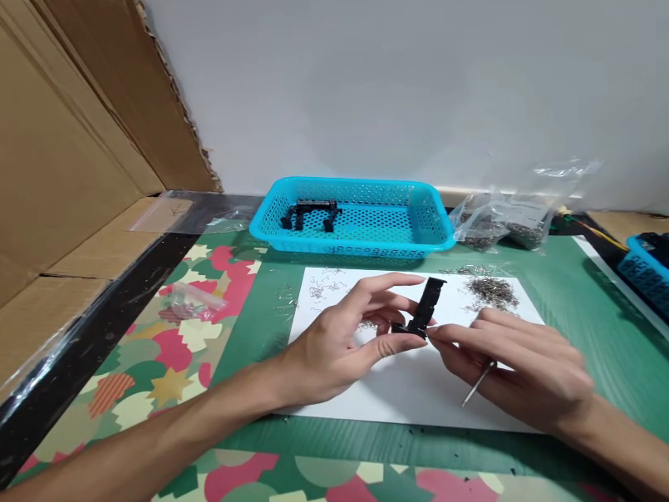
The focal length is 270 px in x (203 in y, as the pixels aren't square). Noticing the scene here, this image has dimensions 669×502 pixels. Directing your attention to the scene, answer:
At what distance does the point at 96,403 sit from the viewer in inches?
10.44

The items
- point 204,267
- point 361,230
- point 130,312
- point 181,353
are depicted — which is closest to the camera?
point 181,353

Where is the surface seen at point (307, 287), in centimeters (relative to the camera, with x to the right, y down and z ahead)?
(-3.6, 6.4, 36.1)

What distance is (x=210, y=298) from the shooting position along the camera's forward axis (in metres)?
0.341

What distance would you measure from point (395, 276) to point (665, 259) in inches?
14.54

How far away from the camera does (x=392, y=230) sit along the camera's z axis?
45.2 cm

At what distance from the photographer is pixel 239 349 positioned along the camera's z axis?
0.300 metres

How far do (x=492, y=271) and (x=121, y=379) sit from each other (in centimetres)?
47.0

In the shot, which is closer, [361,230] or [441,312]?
[441,312]

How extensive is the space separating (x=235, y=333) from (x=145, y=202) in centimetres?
38.3

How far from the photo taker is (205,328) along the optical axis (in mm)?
315

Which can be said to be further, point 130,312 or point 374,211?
point 374,211

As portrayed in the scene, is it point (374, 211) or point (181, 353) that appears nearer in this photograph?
point (181, 353)

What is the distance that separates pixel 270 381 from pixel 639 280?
1.591ft

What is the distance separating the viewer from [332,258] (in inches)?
15.75

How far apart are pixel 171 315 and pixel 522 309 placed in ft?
1.409

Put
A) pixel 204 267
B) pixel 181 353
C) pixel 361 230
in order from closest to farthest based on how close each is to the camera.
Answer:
1. pixel 181 353
2. pixel 204 267
3. pixel 361 230

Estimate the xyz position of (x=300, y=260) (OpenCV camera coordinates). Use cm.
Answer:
(-5.0, 1.8, 39.5)

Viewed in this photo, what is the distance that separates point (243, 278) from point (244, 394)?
194 millimetres

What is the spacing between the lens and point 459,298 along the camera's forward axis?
1.177 feet

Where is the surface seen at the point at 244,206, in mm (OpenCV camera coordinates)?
(-171, -114, 496)

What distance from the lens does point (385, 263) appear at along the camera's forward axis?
1.308ft

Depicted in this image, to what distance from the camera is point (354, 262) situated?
39.7 centimetres
